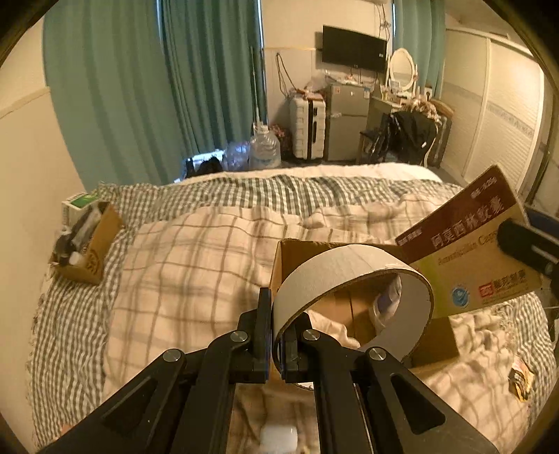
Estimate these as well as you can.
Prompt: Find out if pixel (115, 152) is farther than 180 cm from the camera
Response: no

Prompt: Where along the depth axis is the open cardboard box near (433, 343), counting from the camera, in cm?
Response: 18.5

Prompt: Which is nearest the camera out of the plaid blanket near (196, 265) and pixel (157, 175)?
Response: plaid blanket near (196, 265)

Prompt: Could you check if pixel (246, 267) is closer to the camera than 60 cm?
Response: yes

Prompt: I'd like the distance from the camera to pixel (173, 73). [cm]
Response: 144.8

